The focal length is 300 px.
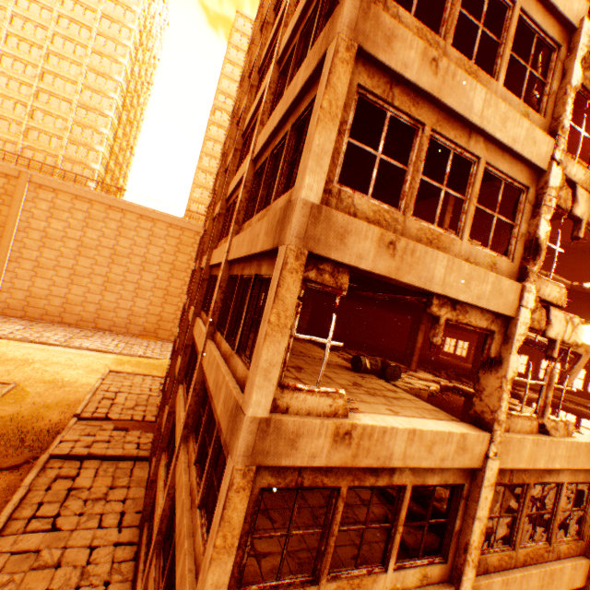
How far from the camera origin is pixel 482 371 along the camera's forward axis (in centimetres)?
614

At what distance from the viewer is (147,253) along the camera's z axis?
143 ft

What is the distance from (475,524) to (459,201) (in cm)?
1397

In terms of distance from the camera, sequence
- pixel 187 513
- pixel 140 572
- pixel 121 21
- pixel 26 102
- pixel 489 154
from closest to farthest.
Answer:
pixel 489 154 < pixel 187 513 < pixel 140 572 < pixel 26 102 < pixel 121 21

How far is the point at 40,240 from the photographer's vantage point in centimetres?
3866

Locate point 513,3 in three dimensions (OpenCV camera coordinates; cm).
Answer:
(406, -541, 546)

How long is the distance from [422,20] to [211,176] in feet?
177

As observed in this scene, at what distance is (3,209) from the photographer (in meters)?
37.1

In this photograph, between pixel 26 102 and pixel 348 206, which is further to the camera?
pixel 26 102

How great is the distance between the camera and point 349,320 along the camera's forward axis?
72.0 feet

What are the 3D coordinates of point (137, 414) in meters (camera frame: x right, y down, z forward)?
(-11.97, 9.09, 22.47)

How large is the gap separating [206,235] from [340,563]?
1617 cm

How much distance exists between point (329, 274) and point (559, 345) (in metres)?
6.29

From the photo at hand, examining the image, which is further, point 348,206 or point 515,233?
point 515,233

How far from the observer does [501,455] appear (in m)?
5.94

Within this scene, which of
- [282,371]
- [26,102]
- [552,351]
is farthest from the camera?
[26,102]

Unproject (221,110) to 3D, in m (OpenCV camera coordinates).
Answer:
(-13.63, -34.36, 54.84)

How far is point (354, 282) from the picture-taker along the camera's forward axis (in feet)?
28.5

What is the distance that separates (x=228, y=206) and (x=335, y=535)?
1183 cm

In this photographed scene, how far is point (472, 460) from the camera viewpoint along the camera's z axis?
5633 mm

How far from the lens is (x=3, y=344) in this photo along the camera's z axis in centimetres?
2859

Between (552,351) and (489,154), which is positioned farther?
(552,351)

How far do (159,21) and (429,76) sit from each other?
85940 millimetres
